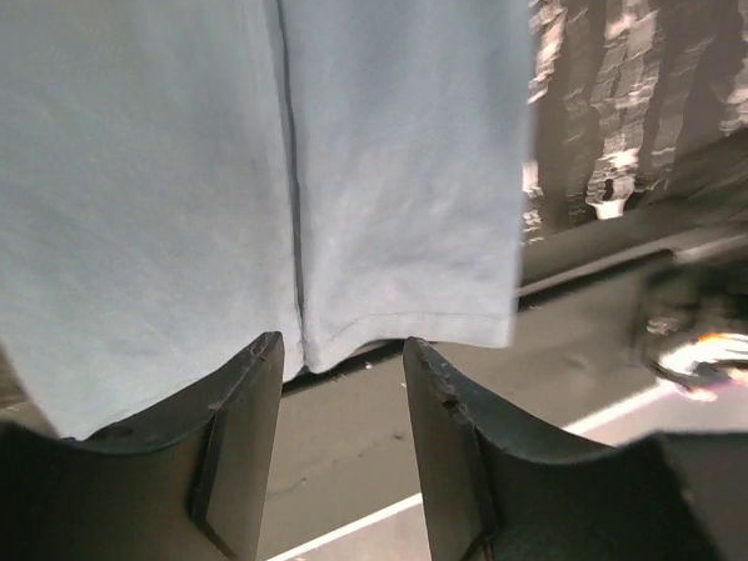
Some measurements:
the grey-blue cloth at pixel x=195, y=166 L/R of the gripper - Left.
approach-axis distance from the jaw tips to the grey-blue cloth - 0.08 meters.
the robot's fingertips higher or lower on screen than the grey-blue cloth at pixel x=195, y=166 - Lower.
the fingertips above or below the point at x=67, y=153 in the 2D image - Below.
